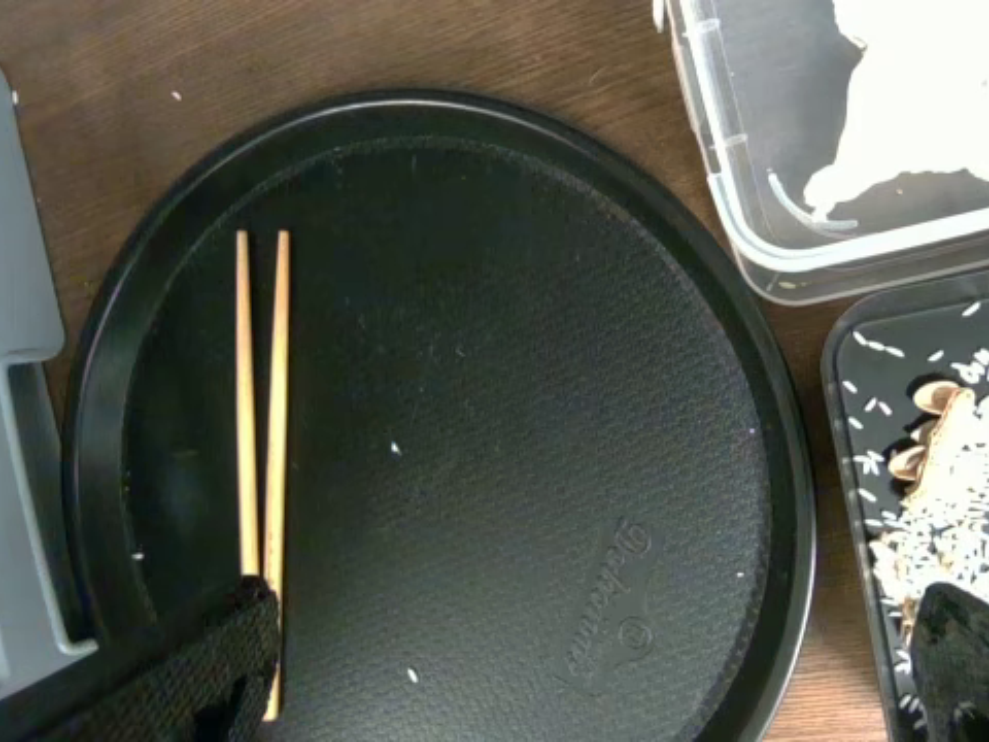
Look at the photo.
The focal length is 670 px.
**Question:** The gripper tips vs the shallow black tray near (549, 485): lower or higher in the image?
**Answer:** lower

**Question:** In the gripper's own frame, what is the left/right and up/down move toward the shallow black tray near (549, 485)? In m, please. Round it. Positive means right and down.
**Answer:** [-0.02, 0.10]

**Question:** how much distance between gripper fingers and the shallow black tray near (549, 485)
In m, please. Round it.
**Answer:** 0.20

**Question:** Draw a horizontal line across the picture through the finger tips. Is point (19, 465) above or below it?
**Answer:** above

